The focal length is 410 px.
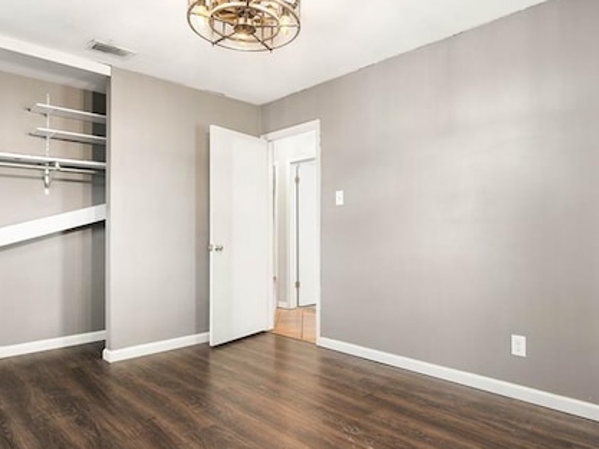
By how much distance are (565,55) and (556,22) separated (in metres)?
0.22

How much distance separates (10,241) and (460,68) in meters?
3.81

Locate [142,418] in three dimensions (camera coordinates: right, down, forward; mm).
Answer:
(-914, 1136, 2329)

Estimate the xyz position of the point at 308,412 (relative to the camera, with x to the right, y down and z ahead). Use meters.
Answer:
(0.05, 1.13, 2.39)

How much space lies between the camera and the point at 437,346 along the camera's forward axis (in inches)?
118

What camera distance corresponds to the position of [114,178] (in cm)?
352

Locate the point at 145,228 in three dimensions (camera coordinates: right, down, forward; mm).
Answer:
(-1397, 45, 3705)

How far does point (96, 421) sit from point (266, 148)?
3032 millimetres

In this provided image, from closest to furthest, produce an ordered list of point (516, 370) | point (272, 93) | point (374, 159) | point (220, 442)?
point (220, 442) < point (516, 370) < point (374, 159) < point (272, 93)

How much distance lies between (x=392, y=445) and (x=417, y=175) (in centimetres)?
197

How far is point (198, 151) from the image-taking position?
411 cm

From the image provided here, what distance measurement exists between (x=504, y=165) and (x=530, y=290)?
0.83 m

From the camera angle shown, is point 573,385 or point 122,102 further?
point 122,102

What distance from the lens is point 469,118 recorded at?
114 inches

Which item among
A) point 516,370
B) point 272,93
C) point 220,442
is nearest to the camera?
point 220,442

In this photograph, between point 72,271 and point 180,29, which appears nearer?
point 180,29

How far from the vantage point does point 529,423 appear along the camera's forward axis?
223cm

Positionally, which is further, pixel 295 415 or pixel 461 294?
pixel 461 294

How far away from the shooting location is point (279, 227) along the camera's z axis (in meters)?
6.06

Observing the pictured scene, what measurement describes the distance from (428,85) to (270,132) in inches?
73.8

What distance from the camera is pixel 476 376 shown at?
2.78 meters

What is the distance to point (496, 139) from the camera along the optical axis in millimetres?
2760

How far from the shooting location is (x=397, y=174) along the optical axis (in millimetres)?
3330
